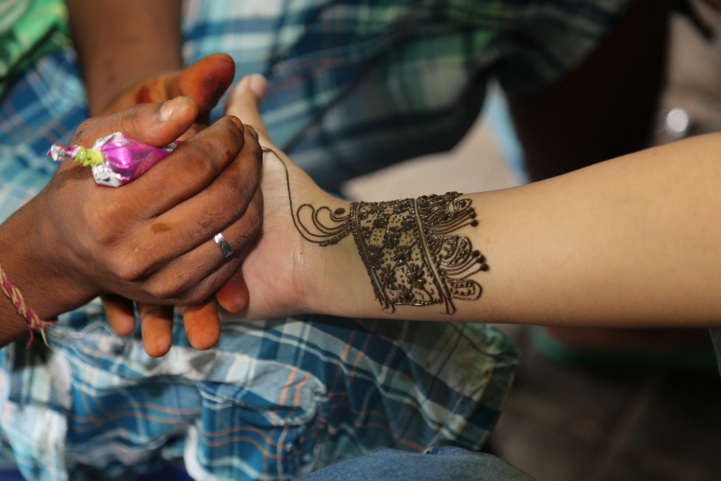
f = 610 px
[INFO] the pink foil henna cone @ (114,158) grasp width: 2.6 cm.
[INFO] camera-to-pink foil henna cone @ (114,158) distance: 29.5 cm.
